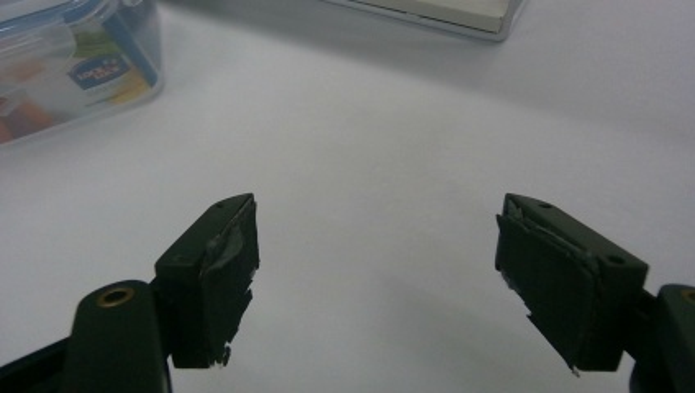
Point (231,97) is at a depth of 8.9 inches.
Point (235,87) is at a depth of 9.0 inches.
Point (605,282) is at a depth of 2.6 inches.
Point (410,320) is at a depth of 5.8 inches.
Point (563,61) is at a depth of 8.1 inches.
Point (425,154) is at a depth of 7.3 inches.
